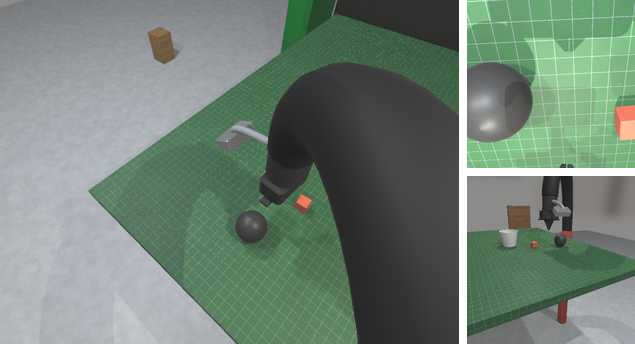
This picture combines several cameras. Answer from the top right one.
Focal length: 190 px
By my estimate, point (480, 9) is 16.4 cm from the camera.
The camera is separated from the block located at (630, 122) by 18.2 cm.
Between the ball located at (489, 102) and point (603, 114), the one that comes first in depth is the ball located at (489, 102).
The real-world distance between the block located at (630, 122) and the ball located at (489, 102) is approximately 13.1 cm.
